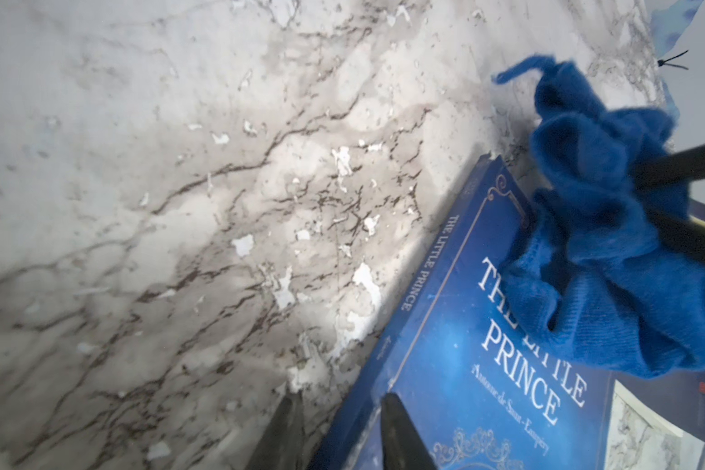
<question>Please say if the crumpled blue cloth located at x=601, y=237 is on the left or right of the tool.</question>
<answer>Right</answer>
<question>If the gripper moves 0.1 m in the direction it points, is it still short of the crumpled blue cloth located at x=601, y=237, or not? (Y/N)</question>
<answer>N</answer>
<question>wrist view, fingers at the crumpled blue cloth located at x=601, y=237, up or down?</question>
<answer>Up</answer>
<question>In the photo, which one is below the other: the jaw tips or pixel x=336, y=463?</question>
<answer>Pixel x=336, y=463</answer>
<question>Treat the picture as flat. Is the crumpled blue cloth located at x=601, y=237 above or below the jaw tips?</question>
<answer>Above</answer>
